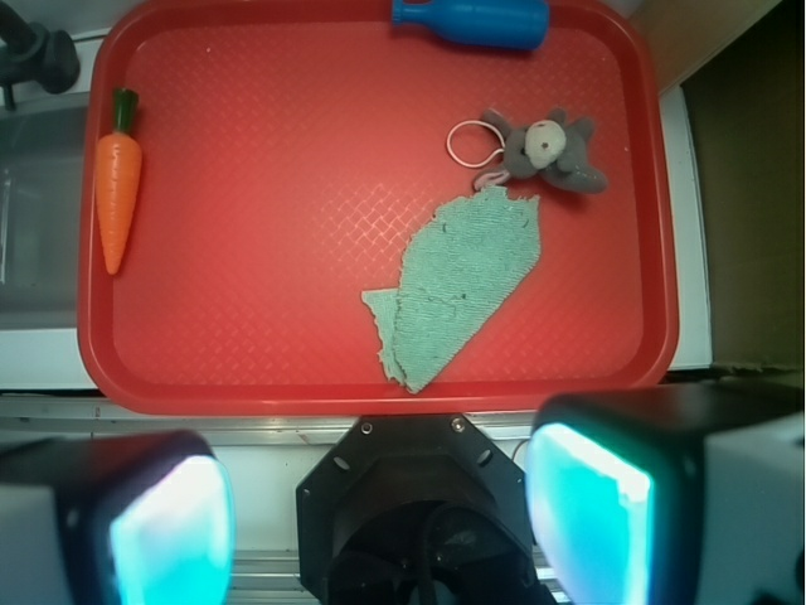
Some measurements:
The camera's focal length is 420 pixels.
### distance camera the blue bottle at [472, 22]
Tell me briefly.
I'd say 282 mm.

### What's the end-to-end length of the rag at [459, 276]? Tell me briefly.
148 mm, roughly.

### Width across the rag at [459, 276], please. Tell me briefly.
Maybe 77 mm.

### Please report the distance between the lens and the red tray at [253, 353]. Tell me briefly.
I'd estimate 291 mm.

